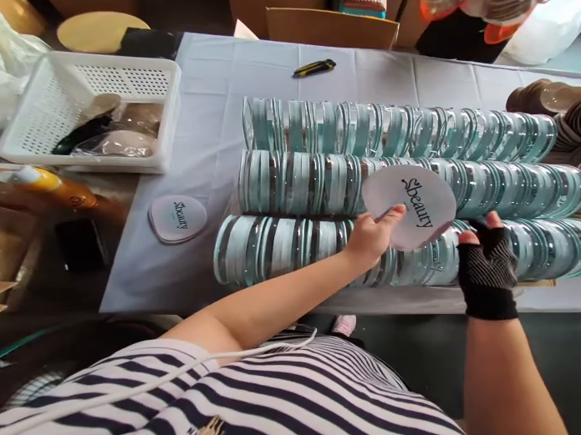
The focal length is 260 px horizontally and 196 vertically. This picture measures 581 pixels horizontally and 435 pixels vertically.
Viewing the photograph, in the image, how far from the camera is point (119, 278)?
65.4 cm

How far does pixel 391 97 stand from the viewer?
0.90m

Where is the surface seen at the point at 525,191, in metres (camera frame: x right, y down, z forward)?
(0.452, -0.068, 0.452)

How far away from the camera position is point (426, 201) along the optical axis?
350 millimetres

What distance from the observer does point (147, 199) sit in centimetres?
74.1

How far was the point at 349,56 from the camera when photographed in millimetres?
966

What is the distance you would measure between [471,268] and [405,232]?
0.11 meters

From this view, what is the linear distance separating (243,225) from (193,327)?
0.21 m

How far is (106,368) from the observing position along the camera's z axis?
197 millimetres

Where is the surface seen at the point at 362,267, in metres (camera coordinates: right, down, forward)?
(0.098, 0.090, 0.340)

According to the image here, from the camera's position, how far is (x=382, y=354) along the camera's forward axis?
1.22 m

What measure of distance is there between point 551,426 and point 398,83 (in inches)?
45.35

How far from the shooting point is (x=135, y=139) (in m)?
0.69

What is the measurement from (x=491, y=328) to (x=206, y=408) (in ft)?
0.94

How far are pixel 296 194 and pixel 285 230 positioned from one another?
0.307ft

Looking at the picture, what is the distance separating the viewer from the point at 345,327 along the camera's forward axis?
116.7cm

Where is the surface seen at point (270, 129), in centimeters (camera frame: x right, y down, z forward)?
(-3.3, -21.6, 53.4)
